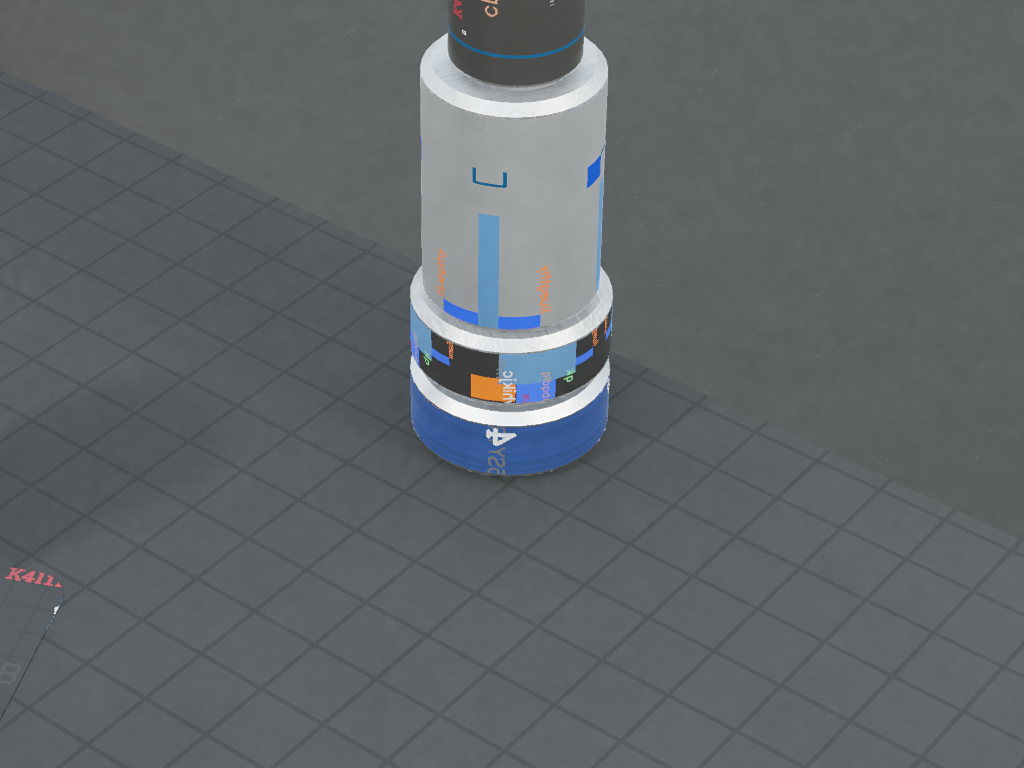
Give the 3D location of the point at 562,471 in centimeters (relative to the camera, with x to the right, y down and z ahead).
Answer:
(2.1, 3.7, 114.0)

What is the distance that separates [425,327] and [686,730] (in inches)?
8.14

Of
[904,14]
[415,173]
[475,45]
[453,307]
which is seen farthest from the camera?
[904,14]

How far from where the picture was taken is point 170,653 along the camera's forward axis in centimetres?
104.9

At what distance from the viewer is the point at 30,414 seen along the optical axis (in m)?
1.166

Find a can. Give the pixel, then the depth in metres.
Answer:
(512, 194), 1.053 metres

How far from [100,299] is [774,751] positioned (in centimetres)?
40.4

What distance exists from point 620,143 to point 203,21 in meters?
0.526

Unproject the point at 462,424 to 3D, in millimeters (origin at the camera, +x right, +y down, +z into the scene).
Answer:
(-21, 17, 1120)

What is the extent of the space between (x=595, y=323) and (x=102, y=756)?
271 millimetres

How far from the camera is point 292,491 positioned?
1127 mm

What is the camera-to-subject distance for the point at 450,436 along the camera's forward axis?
112.8 centimetres

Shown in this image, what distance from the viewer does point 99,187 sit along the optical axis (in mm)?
1307

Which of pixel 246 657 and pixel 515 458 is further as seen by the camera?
pixel 515 458

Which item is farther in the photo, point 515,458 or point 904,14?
point 904,14

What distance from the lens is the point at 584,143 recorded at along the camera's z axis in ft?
3.457

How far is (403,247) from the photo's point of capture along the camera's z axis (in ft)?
8.870

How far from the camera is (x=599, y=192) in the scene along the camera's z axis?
108.2 cm
